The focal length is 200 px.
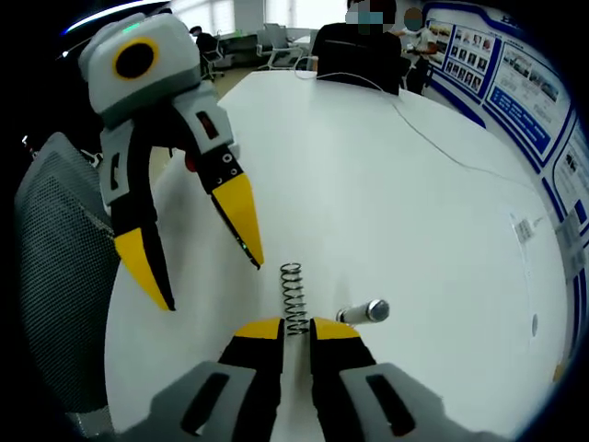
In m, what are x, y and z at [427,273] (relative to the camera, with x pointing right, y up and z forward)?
(0.118, -0.042, 0.145)

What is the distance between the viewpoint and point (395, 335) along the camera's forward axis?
0.120m

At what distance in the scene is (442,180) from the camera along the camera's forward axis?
0.692ft

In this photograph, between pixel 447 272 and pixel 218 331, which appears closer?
pixel 218 331

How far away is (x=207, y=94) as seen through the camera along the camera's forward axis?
0.098 meters

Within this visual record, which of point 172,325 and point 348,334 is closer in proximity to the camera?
point 348,334

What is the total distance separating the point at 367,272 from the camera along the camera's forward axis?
0.147 meters

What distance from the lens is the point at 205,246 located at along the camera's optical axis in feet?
0.507

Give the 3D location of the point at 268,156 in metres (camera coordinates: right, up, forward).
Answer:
(-0.035, 0.084, 0.215)

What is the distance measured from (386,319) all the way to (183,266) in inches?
6.77

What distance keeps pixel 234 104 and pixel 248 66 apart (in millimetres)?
3597

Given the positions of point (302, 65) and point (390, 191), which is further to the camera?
point (302, 65)

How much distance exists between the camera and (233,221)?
92 mm

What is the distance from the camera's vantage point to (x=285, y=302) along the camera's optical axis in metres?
0.133

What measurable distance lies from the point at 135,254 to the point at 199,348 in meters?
0.086

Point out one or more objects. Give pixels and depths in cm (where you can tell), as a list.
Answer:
- spring (294,293): 13.8 cm
- pin (363,312): 8.2 cm
- mesh chair (56,277)

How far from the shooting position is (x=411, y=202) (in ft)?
0.614

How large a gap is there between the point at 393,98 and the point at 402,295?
0.472 metres
